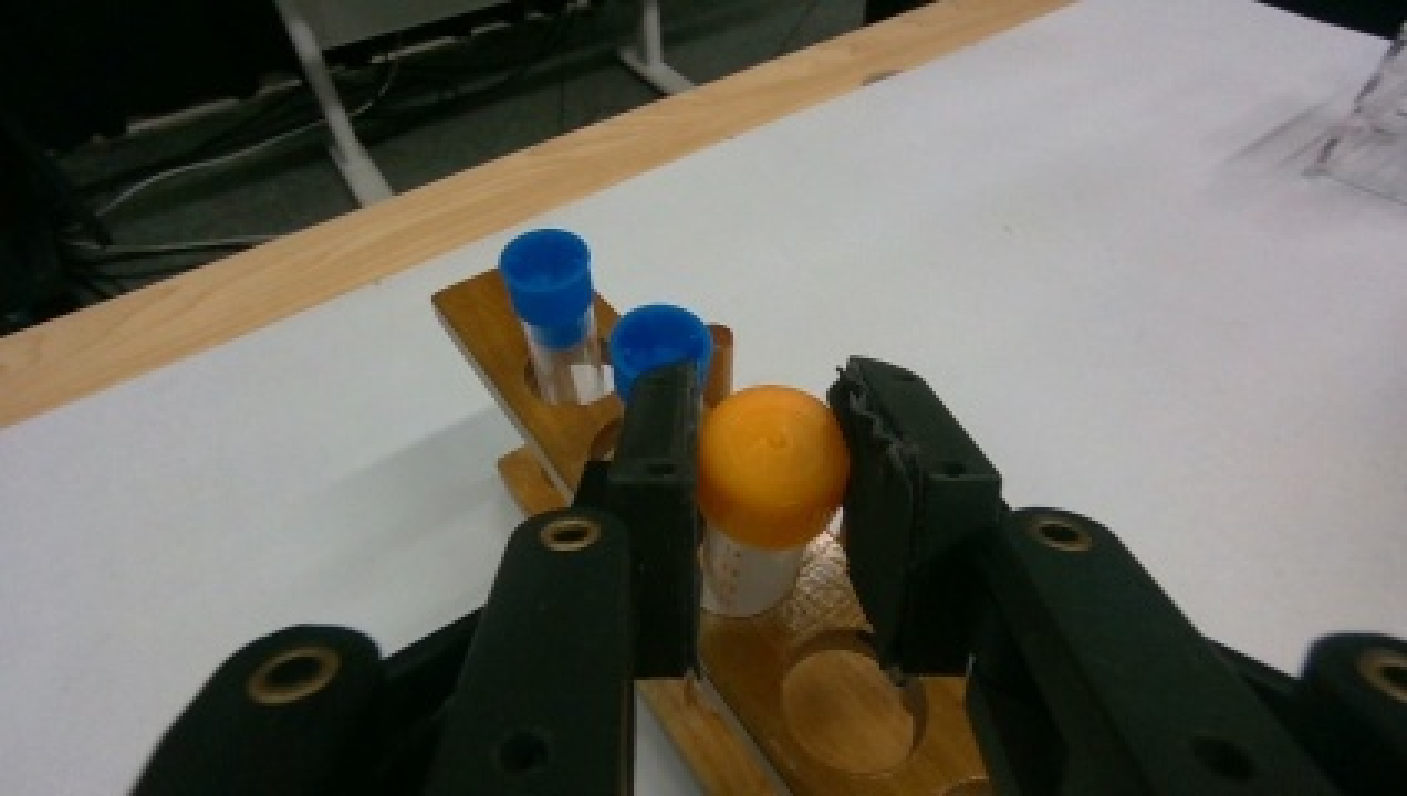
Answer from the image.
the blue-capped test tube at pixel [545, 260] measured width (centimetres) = 1.4
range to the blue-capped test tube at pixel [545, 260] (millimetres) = 135
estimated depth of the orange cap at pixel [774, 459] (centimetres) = 8.5
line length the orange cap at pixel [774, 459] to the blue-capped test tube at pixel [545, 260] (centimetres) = 7.1
